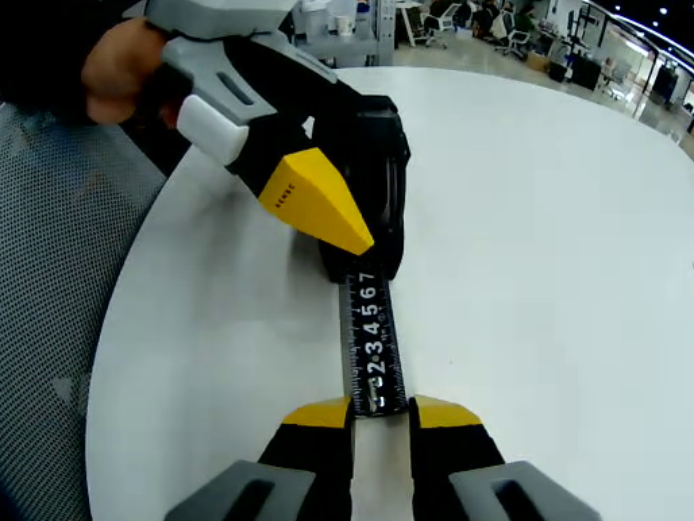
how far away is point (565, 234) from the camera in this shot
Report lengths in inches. About 6.8 inches from the camera.
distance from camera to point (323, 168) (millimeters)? About 112 millimeters.
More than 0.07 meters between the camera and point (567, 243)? yes
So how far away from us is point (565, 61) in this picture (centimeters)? That's 234.5 centimeters.
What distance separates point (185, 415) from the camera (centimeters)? Around 12.2 centimeters.
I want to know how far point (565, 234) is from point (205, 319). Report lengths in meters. Approximately 0.258 meters.
